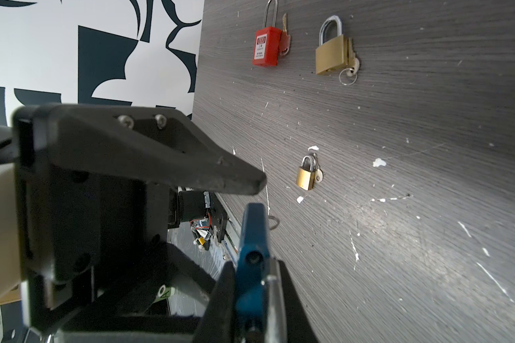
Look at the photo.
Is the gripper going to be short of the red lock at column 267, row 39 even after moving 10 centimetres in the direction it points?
yes
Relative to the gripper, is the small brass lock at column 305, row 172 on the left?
no
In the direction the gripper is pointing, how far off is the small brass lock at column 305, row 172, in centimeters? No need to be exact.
about 15 centimetres
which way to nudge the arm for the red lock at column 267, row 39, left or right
right
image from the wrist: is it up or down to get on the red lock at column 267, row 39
up
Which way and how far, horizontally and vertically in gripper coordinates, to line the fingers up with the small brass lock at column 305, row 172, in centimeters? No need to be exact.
right 6 centimetres, then down 5 centimetres
